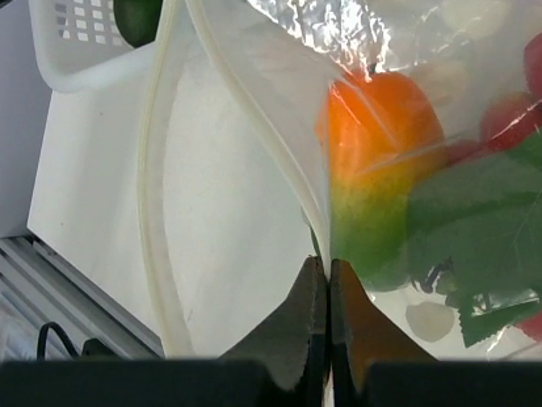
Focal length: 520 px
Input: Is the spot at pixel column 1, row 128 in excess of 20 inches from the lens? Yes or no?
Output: Yes.
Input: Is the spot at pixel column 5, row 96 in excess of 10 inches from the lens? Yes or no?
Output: Yes.
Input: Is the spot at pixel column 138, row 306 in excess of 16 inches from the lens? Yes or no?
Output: Yes.
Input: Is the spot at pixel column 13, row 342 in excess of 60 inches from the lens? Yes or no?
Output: No.
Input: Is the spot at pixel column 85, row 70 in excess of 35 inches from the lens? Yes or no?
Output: No.
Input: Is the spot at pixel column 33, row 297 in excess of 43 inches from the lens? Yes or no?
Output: No.
